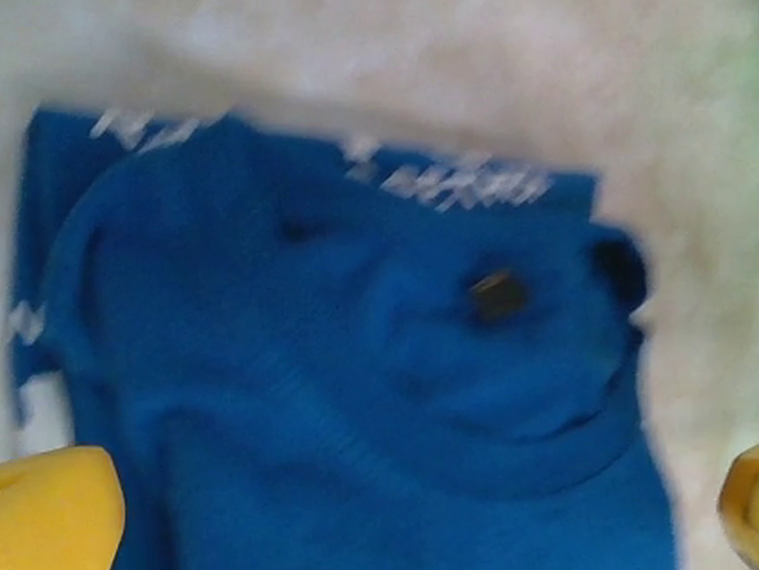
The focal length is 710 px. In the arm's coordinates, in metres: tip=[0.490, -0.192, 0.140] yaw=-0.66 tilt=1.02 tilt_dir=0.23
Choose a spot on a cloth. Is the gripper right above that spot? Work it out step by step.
Cloth: at (370, 467)
Spot straight below the gripper: (190, 462)
Gap right in the image: about 0.039 m
Gap up in the image: about -0.001 m
Image right, in the arm's axes = (cos(yaw), sin(yaw)) = (cos(-0.66), sin(-0.66)) = (0.790, -0.613)
Image up, in the arm's axes = (-sin(yaw), cos(yaw)) = (0.613, 0.790)
Move = gap right * image right + gap up * image up = 0.039 * (0.790, -0.613) + (-0.001) * (0.613, 0.790) = (0.030, -0.025) m
Goal = tip + move = (0.490, -0.192) + (0.030, -0.025) = (0.520, -0.217) m
Length of the move = sqrt(0.030^2 + (-0.025)^2) = 0.039 m
Lined up (within 0.02 m)? 0.039 >= 0.02, so no
